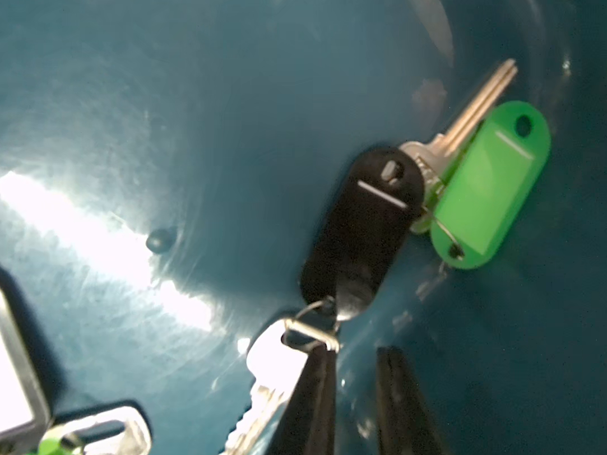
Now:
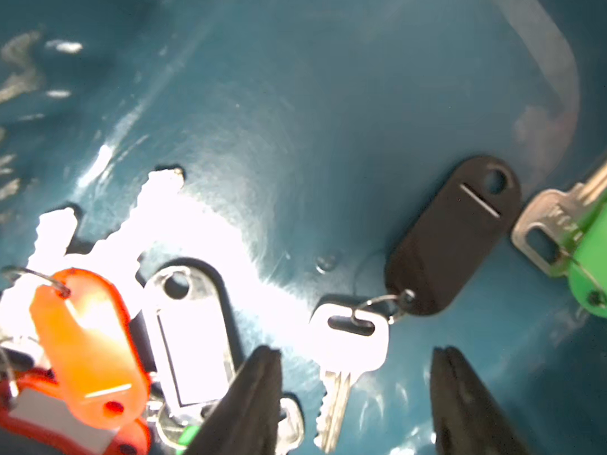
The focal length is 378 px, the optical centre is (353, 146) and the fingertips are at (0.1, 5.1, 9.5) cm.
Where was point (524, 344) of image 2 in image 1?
[393, 304]
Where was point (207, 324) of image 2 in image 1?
out of view
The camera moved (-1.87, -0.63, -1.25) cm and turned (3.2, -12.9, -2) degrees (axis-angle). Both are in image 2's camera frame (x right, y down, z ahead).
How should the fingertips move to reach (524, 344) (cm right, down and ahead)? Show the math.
Match in image 1: (393, 304)
Lens distortion: small
Corrected for the turn = (393, 304) rotated by (-3.2, 12.9, 2) degrees = (479, 341)
Parallax in x = 479 - 524 = -45 px
Pixels from centre = 479 - 353 = 126 px
Depth = (focal length * move right - pixels from centre * move ahead) / parallax = (378 * (-1.87) - 126 * (-1.25)) / (-45) = (-706.86 - (-157.5)) / (-45) = -549.36 / (-45) = 12.2 cm
Right of the camera ~ 5.5 cm
Down from the camera ~ 6.0 cm
Offset = (right, down, depth) - fingertips = (5.5, 6.0, 12.2) - (0.1, 5.1, 9.5) = (5.4, 0.9, 2.7) cm
Between the fingers? no
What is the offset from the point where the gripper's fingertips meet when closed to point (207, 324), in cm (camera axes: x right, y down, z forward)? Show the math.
Match in image 1: out of view, so can't triangulate
Depth ~ 10.9 cm
Right of the camera ~ -4.2 cm
Down from the camera ~ 4.8 cm
Offset = (right, down, depth) - fingertips = (-4.2, 4.8, 10.9) - (0.1, 5.1, 9.5) = (-4.3, -0.3, 1.4) cm
Between the fingers? maybe
